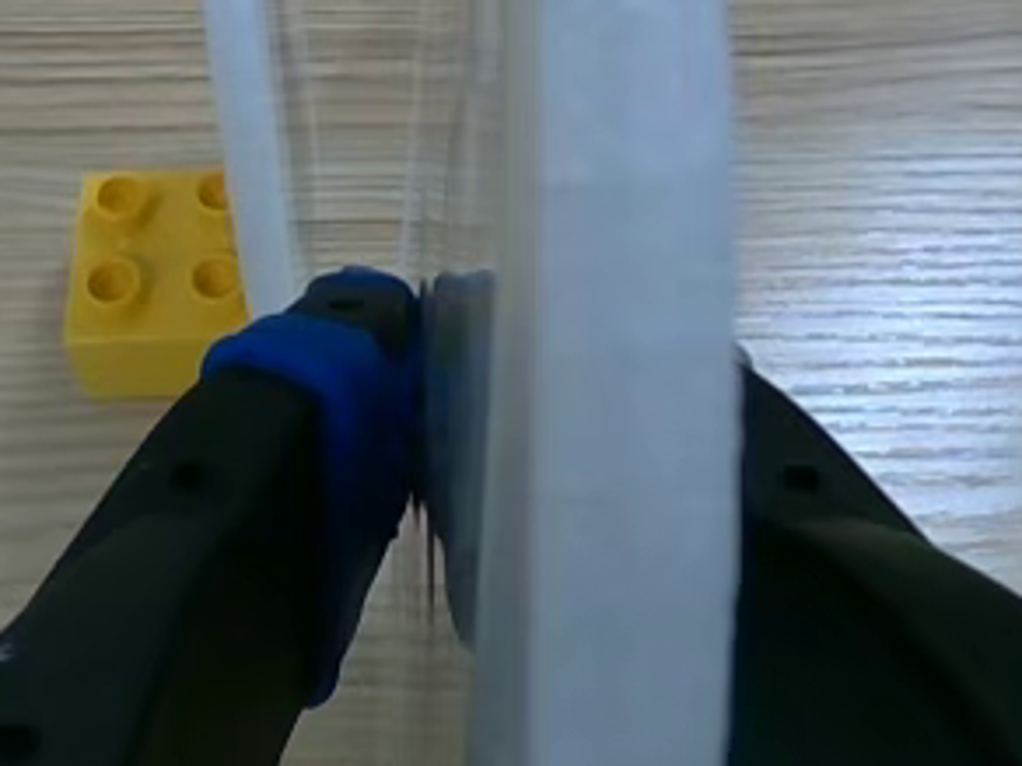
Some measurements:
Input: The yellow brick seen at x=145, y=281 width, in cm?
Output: 2.7
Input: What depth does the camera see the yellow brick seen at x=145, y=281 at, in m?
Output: 0.216
